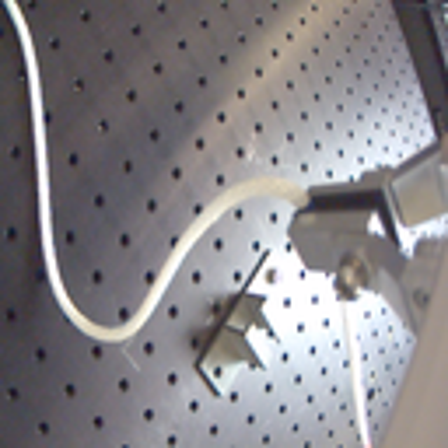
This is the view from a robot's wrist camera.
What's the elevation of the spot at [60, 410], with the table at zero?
0.0 cm
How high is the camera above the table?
21.4 cm
